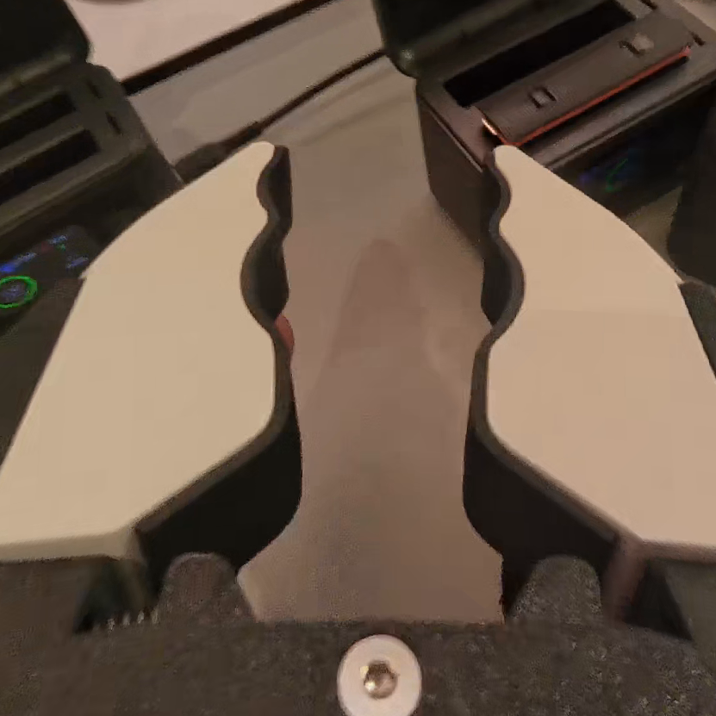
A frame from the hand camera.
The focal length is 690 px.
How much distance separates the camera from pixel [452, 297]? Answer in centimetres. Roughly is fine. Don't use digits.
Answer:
twenty centimetres
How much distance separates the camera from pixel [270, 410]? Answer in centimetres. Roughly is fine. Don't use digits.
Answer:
eight centimetres
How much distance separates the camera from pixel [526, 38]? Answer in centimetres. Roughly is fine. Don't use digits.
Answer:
seventeen centimetres
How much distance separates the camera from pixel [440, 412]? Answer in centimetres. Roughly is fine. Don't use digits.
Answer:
nineteen centimetres
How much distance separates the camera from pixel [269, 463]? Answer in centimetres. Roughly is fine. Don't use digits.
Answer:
eight centimetres
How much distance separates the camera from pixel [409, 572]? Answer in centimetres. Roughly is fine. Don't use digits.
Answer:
eighteen centimetres
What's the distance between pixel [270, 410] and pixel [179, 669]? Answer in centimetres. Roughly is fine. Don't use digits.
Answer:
three centimetres
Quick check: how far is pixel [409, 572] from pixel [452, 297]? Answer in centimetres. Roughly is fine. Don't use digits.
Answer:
seven centimetres
